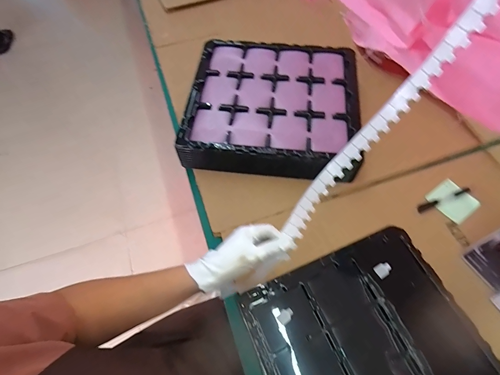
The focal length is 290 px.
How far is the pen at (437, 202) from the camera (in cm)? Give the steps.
Opposite edges: (416, 210), (468, 187)
Actual size across the view ≈ 11.6 cm
Size in the image = √((468 − 416)² + (210 − 187)²) = 57 px
Distance from the camera = focal length × actual size / size in the image = 290 × 11.6 / 57 = 59.0 cm
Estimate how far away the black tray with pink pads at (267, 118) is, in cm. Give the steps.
Opposite edges: (179, 125), (360, 125)
Actual size across the view ≈ 41.5 cm
Size in the image = 360 − 179 = 181 px
Distance from the camera = focal length × actual size / size in the image = 290 × 41.5 / 181 = 66.5 cm
